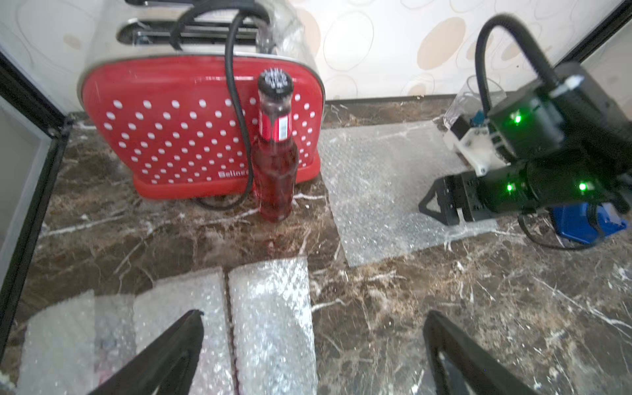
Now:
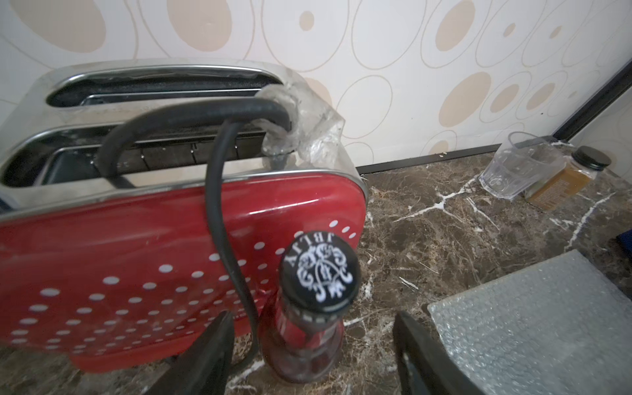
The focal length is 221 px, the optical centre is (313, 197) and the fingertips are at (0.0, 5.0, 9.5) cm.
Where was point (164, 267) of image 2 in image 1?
[201, 102]
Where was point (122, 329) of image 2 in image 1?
[173, 155]
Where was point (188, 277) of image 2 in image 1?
[213, 115]
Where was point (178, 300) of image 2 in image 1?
[206, 135]
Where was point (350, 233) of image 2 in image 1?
[310, 111]
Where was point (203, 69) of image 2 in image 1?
out of view
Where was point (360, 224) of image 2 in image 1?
[318, 108]
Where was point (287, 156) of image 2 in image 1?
[271, 50]
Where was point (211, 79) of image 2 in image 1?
out of view
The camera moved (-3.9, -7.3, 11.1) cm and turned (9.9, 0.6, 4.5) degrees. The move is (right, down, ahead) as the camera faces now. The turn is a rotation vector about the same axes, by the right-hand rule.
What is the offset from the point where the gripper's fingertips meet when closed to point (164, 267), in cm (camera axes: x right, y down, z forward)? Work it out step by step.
In image 1: (201, 102)
Lens distortion: small, but non-square pixels can throw off triangulation
Depth ≈ 11.4 cm
Right of the camera ≈ -7.7 cm
Down from the camera ≈ 3.4 cm
From the fingertips = (right, down, depth) - fingertips = (-7.7, 3.4, 11.4) - (0.0, 5.0, 9.5) = (-7.7, -1.6, 1.9) cm
Between the fingers? no
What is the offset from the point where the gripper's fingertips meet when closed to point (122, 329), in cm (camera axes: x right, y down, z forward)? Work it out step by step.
In image 1: (173, 155)
Lens distortion: small, but non-square pixels can throw off triangulation
Depth ≈ 15.2 cm
Right of the camera ≈ -13.2 cm
Down from the camera ≈ 8.6 cm
From the fingertips = (right, down, depth) - fingertips = (-13.2, 8.6, 15.2) - (0.0, 5.0, 9.5) = (-13.2, 3.6, 5.7) cm
Between the fingers? no
